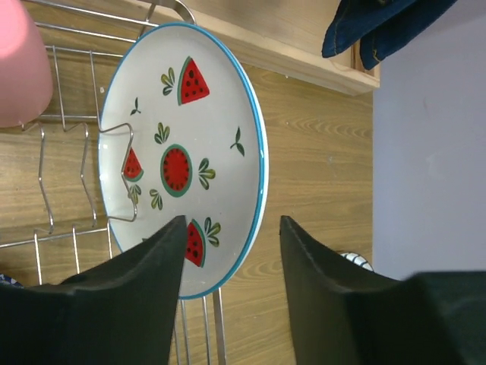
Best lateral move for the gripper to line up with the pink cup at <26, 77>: left.
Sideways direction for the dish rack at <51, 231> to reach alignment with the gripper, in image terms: right.
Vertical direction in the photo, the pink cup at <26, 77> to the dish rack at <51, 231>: down.
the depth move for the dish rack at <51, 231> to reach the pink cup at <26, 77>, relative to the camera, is closer
